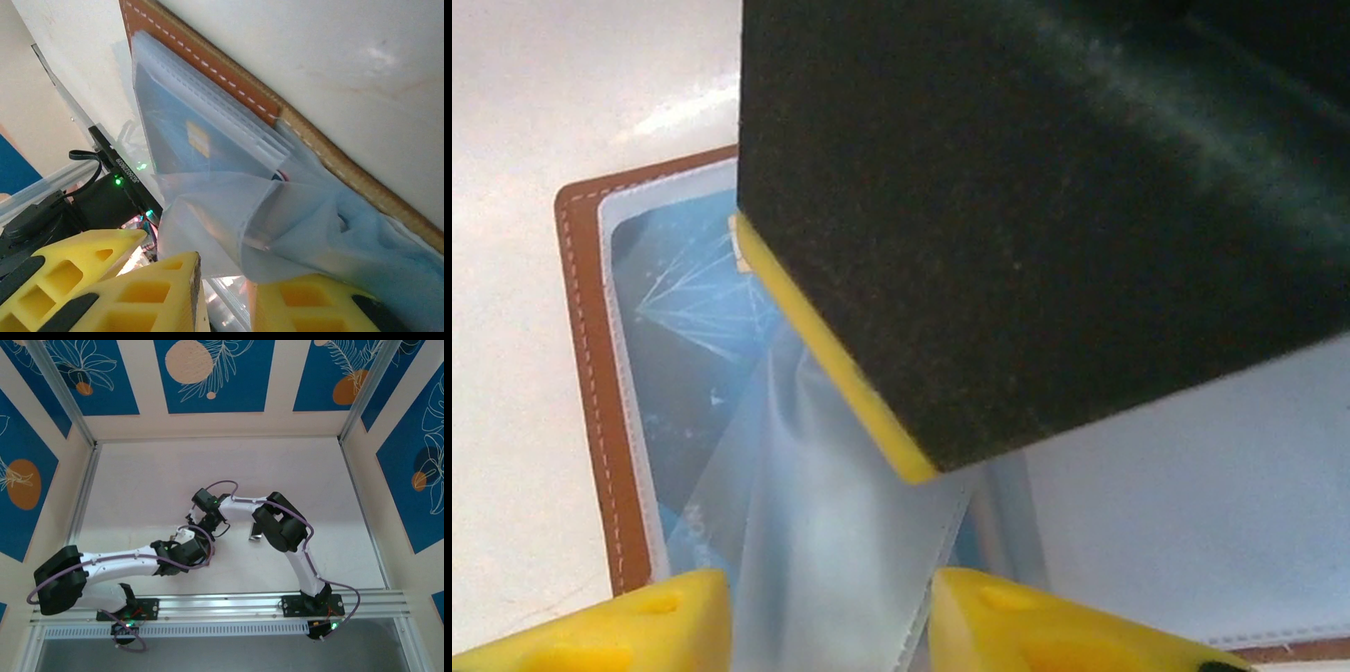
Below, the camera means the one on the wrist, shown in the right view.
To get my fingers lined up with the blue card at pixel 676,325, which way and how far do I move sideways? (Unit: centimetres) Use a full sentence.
Lining my fingers up with the blue card at pixel 676,325 takes a sideways move of 3.1 cm left.
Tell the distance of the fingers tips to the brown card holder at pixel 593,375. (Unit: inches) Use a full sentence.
The separation between the fingertips and the brown card holder at pixel 593,375 measures 2.9 in.
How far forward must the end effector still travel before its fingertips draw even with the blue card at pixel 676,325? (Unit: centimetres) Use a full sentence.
In the pointing direction, the distance still to close between the jaws and the blue card at pixel 676,325 is 5.5 cm.
